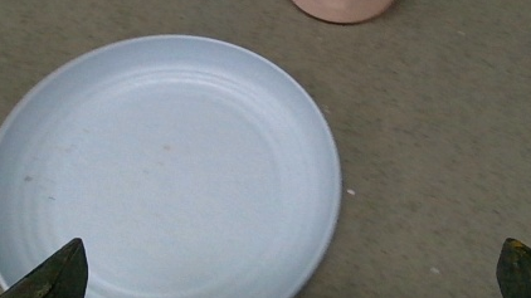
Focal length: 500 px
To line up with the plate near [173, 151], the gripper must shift left.
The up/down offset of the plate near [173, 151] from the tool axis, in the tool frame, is 11.0 cm down.
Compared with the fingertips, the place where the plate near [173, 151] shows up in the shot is higher.
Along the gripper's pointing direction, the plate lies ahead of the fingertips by 21.8 cm.
